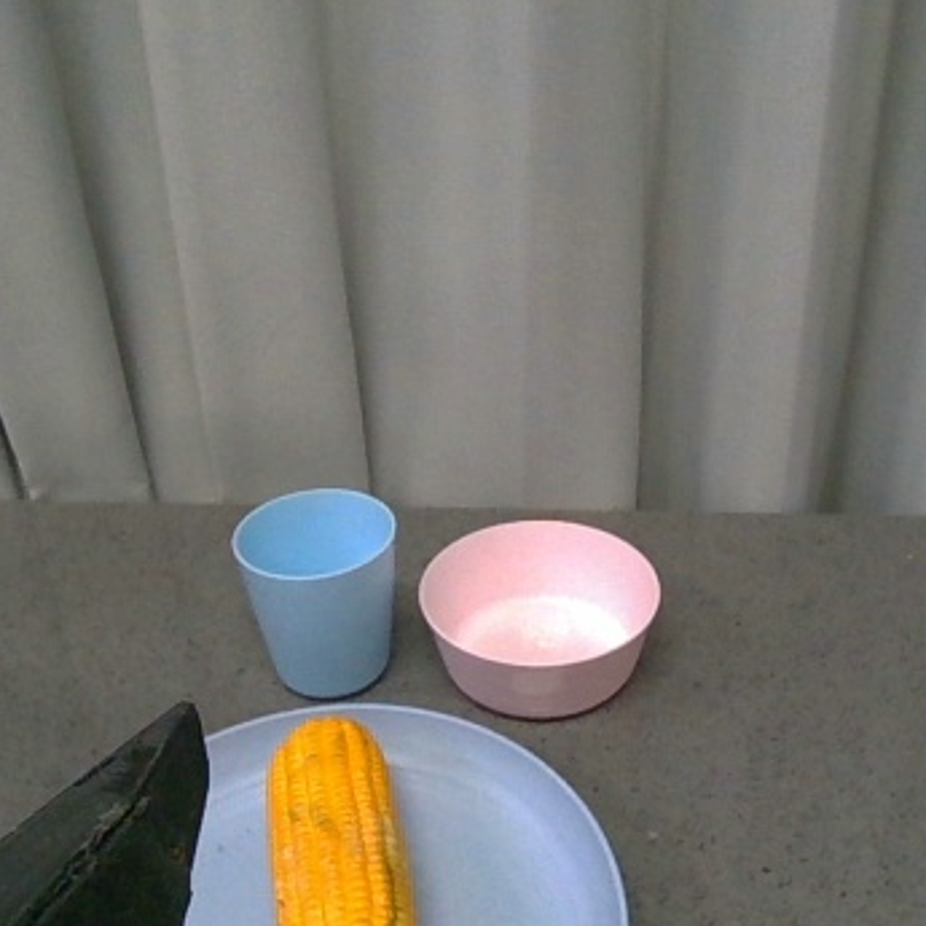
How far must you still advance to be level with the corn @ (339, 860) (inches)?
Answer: 7.5 inches
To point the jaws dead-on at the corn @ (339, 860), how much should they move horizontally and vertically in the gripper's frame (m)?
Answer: left: 0.080 meters, down: 0.239 meters
